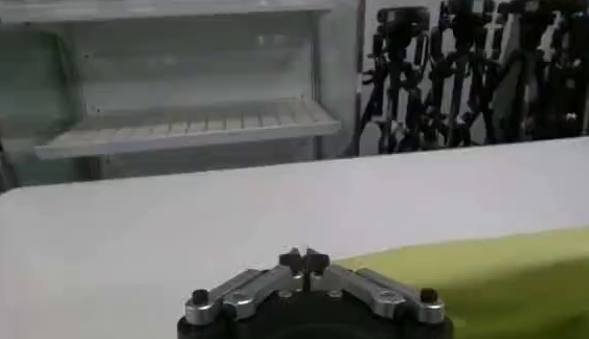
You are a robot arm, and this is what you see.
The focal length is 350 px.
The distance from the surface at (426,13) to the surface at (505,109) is 0.66 meters.
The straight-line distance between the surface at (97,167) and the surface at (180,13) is 0.75 meters.
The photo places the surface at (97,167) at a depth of 1.32 meters.
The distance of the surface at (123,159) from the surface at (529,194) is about 1.30 meters.
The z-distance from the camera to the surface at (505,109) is 1.44 meters.
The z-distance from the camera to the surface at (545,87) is 1.35 meters.
